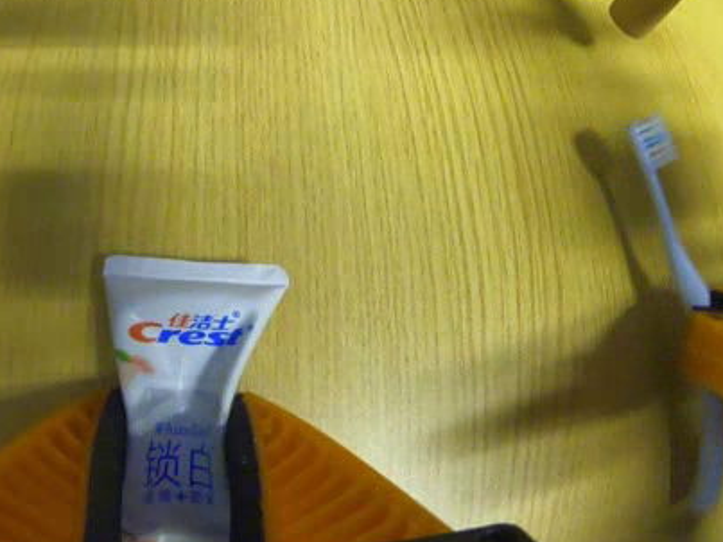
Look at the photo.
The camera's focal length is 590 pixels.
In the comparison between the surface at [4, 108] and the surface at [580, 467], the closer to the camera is the surface at [4, 108].
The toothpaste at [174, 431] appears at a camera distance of 13.3 centimetres.
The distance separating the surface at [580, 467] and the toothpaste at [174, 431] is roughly 14.5 centimetres.
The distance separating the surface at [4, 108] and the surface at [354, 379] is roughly 14.2 centimetres.
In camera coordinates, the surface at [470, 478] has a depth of 17.5 centimetres.
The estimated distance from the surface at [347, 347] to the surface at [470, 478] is 6.7 centimetres.
